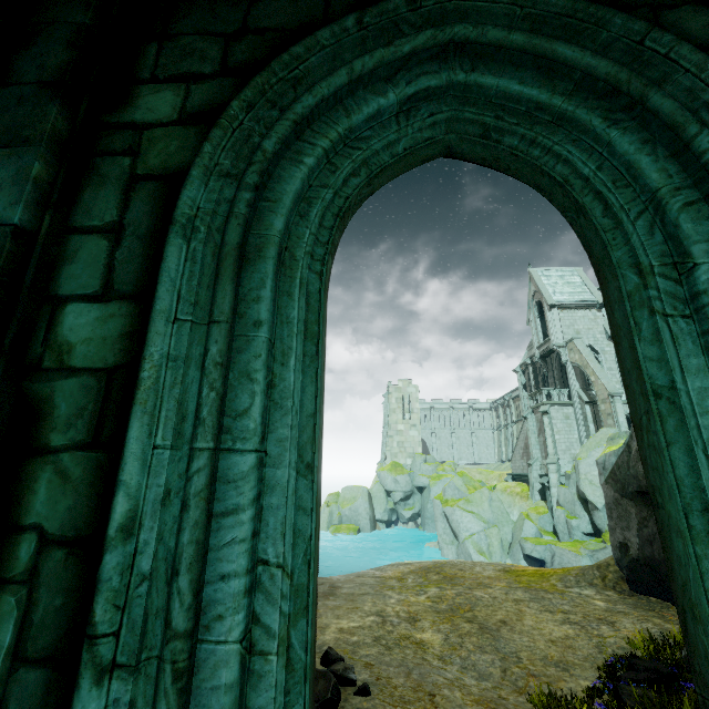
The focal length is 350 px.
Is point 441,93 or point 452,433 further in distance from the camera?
point 452,433

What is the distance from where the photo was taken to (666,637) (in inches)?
275

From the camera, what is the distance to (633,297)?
150 cm

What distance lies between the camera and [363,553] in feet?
136

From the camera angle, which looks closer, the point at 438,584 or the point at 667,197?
the point at 667,197

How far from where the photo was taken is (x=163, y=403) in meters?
1.14

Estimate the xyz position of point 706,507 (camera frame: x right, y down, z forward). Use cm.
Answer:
(120, 52, 121)

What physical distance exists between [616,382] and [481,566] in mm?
28768

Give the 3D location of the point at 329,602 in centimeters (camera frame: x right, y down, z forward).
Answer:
(-61, 605, 866)

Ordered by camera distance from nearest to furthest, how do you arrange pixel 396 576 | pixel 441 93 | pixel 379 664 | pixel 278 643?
pixel 278 643 → pixel 441 93 → pixel 379 664 → pixel 396 576

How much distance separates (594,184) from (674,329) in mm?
745

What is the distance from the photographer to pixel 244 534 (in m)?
1.15

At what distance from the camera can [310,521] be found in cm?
130

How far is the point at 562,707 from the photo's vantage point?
4.81 metres

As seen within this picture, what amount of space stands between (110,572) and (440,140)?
2204mm

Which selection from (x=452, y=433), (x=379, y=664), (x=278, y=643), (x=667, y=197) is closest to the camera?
(x=278, y=643)

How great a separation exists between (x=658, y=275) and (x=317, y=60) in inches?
68.5

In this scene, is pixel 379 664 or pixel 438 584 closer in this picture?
pixel 379 664

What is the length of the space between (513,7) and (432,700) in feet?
24.5

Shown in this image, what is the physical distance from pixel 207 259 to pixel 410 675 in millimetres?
7194

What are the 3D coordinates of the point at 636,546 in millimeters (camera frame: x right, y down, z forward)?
(7369, 5024, 9266)

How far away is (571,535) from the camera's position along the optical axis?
25.9 meters

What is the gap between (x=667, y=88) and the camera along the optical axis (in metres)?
1.48
